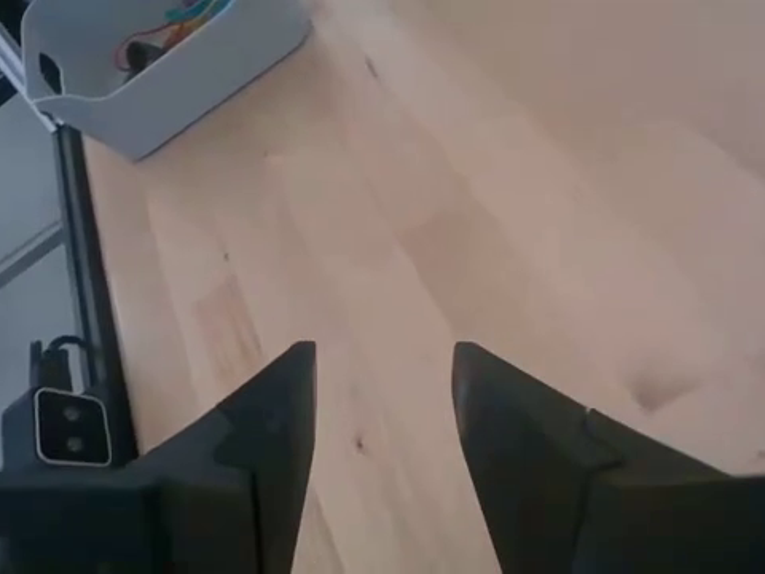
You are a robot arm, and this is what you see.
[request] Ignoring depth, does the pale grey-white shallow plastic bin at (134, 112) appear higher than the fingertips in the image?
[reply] yes
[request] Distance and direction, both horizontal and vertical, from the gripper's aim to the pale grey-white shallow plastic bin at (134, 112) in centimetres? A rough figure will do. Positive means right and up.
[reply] [-15, 4]
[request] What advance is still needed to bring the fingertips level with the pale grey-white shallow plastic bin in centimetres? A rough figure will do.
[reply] 28
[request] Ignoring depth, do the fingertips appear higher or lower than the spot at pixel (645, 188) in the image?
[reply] lower
